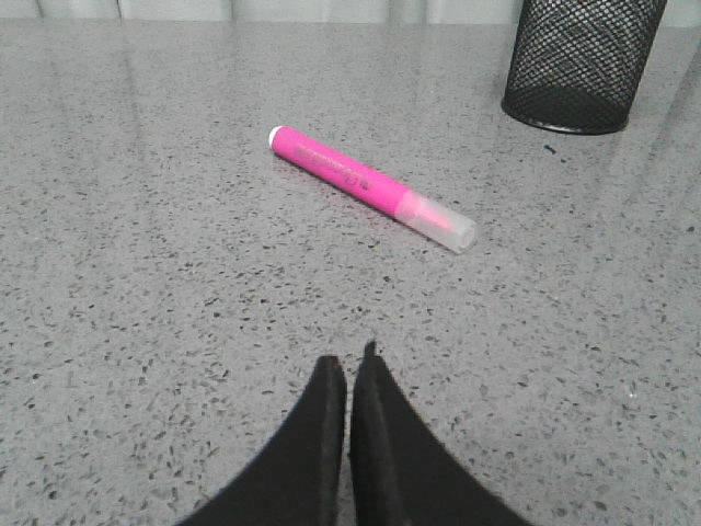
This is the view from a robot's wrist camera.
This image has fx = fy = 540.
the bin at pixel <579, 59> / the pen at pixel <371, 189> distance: 172 millimeters
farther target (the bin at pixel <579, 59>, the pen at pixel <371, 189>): The bin
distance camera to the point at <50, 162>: 284 millimeters
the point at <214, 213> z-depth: 250 millimeters
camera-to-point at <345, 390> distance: 99 millimeters
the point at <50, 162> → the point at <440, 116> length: 230 millimeters
